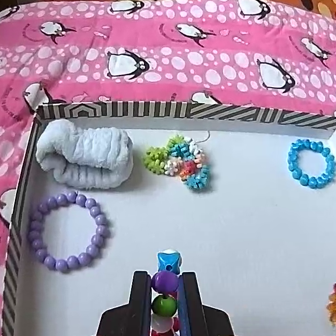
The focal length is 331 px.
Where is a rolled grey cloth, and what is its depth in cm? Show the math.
Location: (86, 162)
Edge pixels: (79, 188), (89, 128)
Size in the image = sqrt((89 - 79)^2 + (188 - 128)^2) = 61 px
Actual size ≈ 5.2 cm
Distance = focal length * actual size / size in the image = 331 * 5.2 / 61 = 28.2 cm
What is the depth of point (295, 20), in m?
0.43
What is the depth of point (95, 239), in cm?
25.4
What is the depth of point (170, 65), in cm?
38.1
